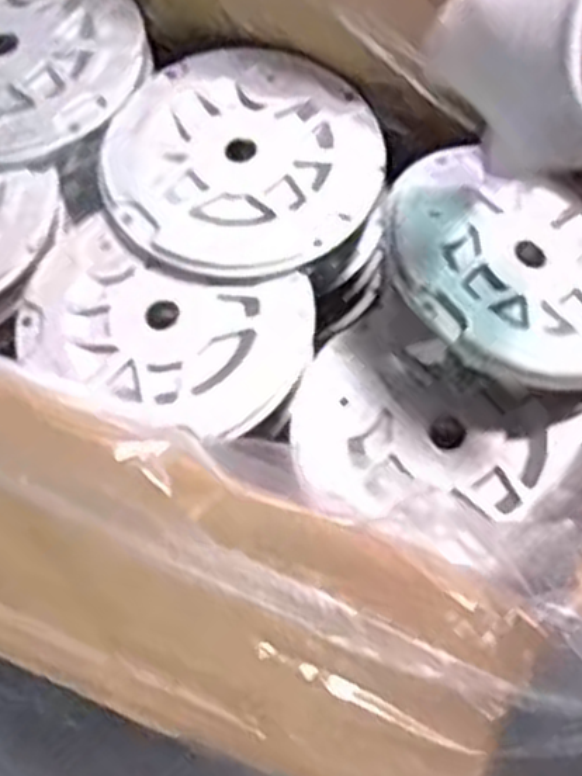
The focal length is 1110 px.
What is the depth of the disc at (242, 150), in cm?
55.4
